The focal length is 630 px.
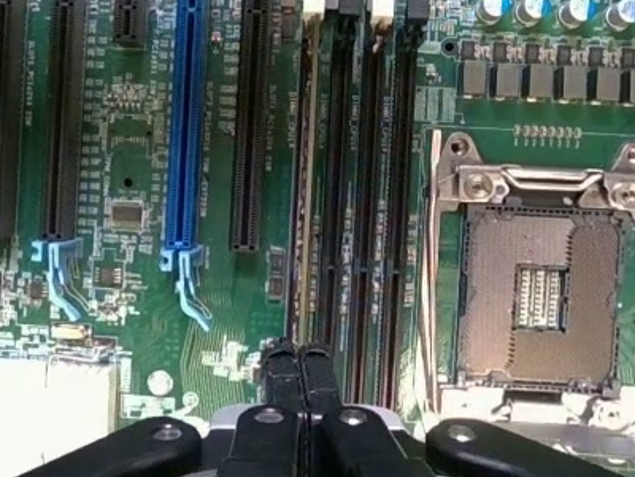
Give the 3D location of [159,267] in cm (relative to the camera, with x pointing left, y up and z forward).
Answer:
(5.2, -1.0, 20.2)

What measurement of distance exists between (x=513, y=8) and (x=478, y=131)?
0.134 feet

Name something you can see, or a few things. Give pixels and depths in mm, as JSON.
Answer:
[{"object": "empty socket", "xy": [542, 279], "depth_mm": 209}, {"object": "ram", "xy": [307, 169], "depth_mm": 200}]

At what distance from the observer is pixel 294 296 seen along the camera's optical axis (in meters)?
0.203

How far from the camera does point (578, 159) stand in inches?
8.20

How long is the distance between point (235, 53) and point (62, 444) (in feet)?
0.453

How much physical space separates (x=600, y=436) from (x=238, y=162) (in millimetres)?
141

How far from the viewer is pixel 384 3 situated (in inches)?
7.15

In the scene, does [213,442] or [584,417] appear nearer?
[213,442]

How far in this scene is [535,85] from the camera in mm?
200

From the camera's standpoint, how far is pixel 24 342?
0.660ft

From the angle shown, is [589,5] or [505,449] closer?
[505,449]

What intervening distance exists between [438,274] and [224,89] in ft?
0.298

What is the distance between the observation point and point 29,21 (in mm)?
192

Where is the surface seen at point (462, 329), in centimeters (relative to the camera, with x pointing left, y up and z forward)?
(-4.6, -2.9, 20.8)

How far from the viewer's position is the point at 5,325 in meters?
0.200

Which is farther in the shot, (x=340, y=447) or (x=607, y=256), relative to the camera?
(x=607, y=256)

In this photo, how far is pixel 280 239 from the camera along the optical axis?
0.204 meters
